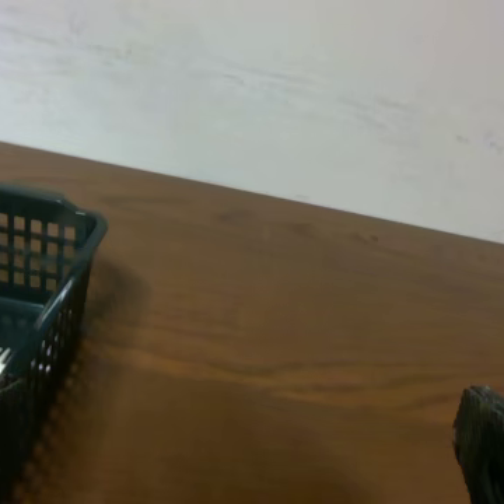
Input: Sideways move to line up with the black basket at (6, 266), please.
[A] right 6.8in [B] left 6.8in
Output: B
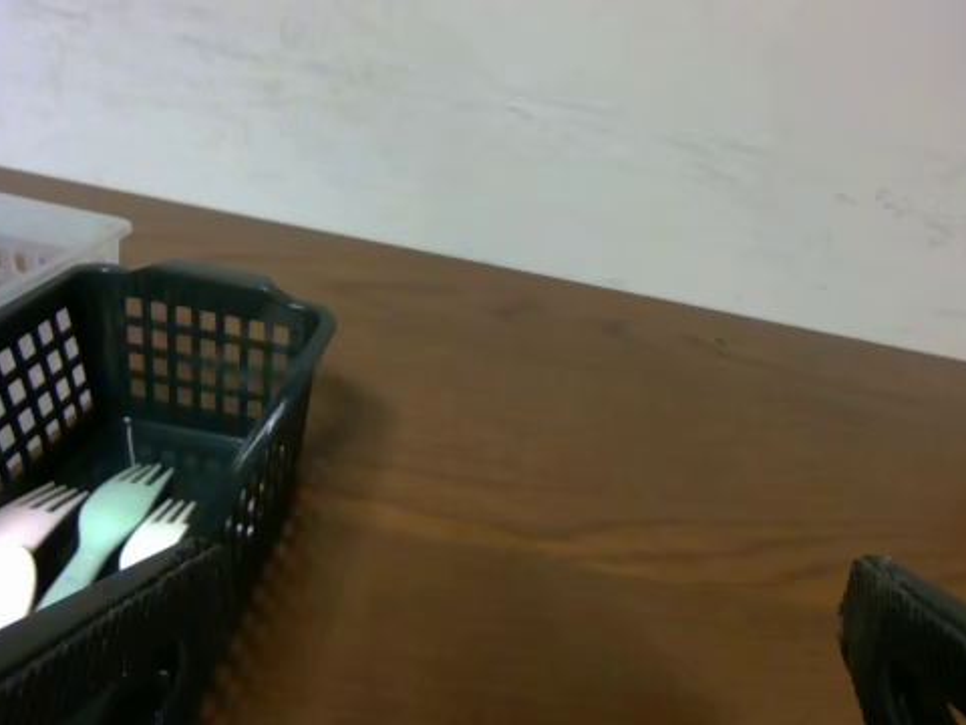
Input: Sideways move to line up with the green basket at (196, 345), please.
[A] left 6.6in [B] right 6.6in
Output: A
